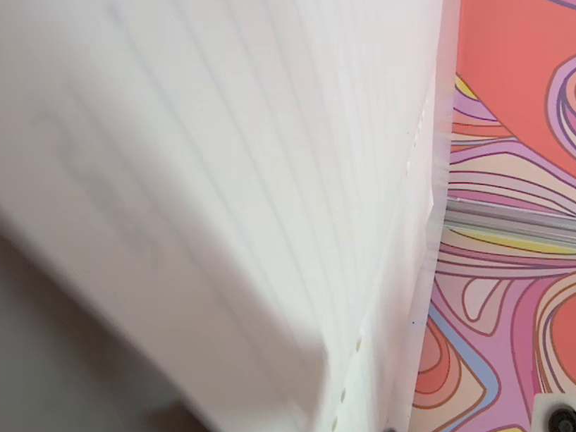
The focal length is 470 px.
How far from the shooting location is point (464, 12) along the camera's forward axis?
0.502 m

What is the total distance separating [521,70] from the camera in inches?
21.28

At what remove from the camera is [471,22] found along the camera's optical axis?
0.511 m

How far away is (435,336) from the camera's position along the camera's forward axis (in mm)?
706

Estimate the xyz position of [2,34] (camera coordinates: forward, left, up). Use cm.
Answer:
(3.7, 2.1, 1.3)

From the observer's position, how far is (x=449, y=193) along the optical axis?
30.33 inches

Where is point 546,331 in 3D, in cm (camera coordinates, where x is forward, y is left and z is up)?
(67.3, -37.7, -15.6)

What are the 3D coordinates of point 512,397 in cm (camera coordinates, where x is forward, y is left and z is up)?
(64.1, -31.0, -23.1)

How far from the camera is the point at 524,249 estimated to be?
29.27 inches

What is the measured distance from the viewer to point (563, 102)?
1.831ft

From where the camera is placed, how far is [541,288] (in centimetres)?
70.5

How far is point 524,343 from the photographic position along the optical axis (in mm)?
673
